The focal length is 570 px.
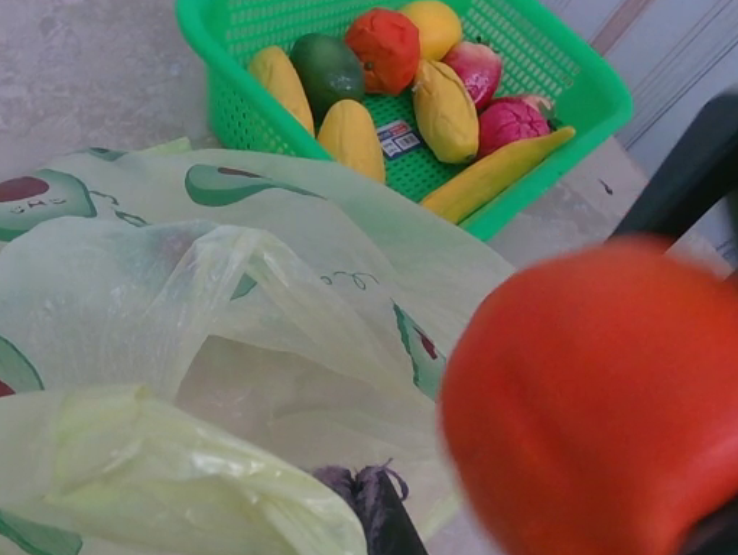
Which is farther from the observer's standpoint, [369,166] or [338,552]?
[369,166]

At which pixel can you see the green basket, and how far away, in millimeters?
(217, 16), 397 millimeters

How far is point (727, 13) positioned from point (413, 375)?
0.658 m

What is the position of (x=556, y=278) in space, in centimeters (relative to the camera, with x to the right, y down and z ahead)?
(3.4, 0.0, 10.4)

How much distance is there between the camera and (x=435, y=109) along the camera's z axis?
505 mm

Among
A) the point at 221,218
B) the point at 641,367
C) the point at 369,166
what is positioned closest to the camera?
the point at 641,367

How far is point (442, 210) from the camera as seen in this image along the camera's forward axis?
1.474 ft

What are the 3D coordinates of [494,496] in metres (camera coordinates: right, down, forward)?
(0.023, 0.039, 0.100)

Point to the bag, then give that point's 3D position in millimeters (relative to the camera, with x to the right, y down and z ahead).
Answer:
(152, 291), at (-58, 4, 149)

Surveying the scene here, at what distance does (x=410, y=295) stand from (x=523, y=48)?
16.92 inches

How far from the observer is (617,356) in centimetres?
9.0

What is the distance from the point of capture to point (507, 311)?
0.350ft

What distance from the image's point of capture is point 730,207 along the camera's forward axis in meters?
0.141

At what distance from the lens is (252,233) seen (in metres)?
0.149

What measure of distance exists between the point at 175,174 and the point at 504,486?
220 millimetres

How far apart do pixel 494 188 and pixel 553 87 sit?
0.177 m

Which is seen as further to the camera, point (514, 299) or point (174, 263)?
point (174, 263)

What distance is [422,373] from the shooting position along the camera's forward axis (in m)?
0.196

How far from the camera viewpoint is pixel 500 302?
10.9cm
